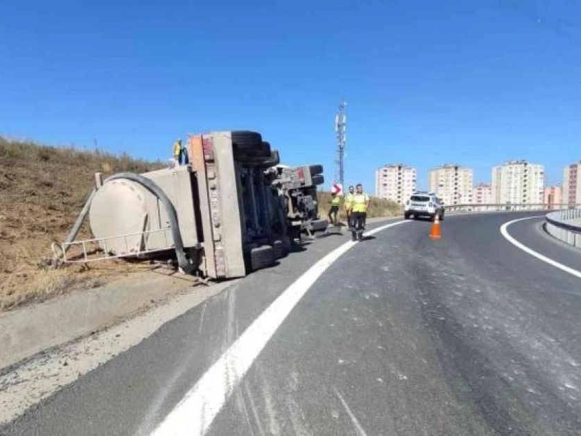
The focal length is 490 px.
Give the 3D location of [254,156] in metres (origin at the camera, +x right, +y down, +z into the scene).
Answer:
(-0.73, -1.26, 10.09)

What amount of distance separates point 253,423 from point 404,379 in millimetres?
1323

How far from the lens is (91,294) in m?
6.44

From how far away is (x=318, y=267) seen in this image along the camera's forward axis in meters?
9.29

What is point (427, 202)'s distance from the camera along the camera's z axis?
1279 inches

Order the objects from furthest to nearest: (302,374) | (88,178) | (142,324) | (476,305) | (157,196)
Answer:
(88,178)
(157,196)
(476,305)
(142,324)
(302,374)

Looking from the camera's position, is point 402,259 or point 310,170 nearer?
point 402,259

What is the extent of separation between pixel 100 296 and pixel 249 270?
2913mm

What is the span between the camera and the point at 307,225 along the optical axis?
15701 millimetres

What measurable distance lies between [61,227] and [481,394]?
9.07m

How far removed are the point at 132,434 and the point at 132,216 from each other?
6.23 metres

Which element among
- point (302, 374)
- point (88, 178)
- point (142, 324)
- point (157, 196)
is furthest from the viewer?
point (88, 178)

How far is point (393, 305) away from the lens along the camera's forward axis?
626 cm

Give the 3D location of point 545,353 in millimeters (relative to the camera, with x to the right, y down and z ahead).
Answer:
(2244, 1199, 4570)

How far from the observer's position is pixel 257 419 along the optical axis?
3120mm

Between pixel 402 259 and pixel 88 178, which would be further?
pixel 88 178

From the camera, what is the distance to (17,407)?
3.29 meters

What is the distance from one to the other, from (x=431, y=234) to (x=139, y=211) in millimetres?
13070

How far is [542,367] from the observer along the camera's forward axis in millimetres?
4202

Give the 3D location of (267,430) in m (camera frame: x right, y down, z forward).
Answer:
(-0.14, 1.29, 2.99)

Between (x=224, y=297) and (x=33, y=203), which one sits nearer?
(x=224, y=297)

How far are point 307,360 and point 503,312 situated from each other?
3.03m

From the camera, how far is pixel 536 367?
13.7 feet
